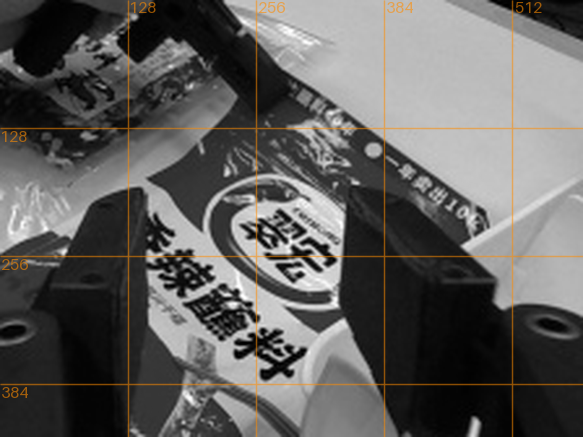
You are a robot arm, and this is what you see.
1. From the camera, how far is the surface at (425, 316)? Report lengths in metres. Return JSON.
{"result_m": 0.079}
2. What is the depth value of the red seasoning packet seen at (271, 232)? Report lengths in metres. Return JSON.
{"result_m": 0.284}
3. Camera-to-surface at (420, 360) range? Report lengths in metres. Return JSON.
{"result_m": 0.081}
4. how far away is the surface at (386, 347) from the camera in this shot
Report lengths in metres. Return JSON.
{"result_m": 0.091}
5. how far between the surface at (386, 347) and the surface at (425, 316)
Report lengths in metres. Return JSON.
{"result_m": 0.014}
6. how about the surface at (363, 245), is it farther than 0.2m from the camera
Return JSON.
{"result": false}
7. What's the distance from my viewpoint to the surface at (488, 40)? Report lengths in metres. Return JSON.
{"result_m": 0.459}
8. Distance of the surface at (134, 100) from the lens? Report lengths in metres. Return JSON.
{"result_m": 0.332}
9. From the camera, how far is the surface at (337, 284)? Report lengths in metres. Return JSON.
{"result_m": 0.271}
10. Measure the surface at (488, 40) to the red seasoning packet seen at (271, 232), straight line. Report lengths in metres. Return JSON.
{"result_m": 0.277}
